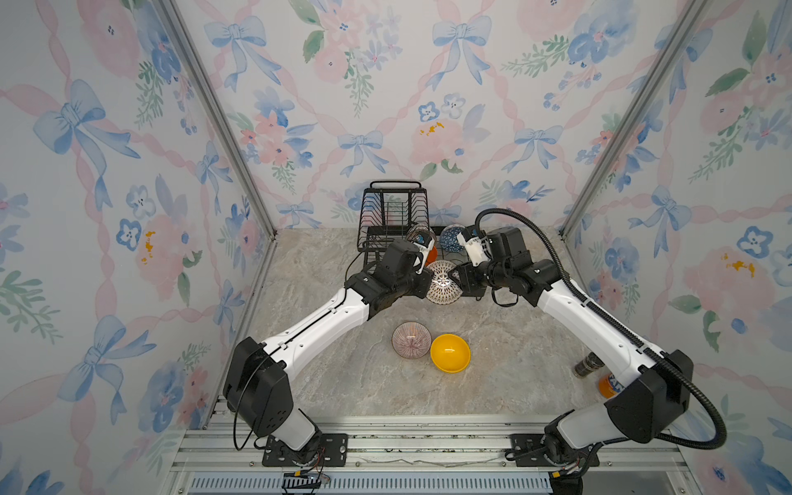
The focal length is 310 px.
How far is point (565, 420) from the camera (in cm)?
64.3
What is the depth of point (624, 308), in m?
0.94
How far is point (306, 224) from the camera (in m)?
1.24
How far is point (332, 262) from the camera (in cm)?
113.7
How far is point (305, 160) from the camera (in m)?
1.03
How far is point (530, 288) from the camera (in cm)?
55.9
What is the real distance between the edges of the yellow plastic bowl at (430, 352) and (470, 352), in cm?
11.4
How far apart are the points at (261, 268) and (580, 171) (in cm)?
120.1
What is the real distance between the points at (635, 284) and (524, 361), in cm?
39.8
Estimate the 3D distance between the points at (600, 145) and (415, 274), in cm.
78.5
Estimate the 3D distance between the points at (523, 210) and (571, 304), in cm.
76.2
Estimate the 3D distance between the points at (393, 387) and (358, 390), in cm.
9.6
